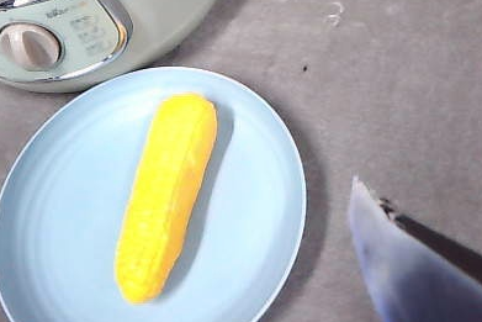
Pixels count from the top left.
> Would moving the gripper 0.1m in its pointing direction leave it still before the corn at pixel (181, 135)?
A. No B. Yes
B
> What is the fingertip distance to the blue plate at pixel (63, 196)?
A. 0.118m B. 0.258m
B
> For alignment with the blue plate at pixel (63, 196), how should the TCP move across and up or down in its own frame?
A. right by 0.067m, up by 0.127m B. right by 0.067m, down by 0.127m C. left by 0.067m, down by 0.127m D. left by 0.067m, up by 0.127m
C
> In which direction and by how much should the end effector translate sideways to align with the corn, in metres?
right by 0.012m
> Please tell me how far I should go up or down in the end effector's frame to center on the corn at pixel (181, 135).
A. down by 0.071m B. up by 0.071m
A
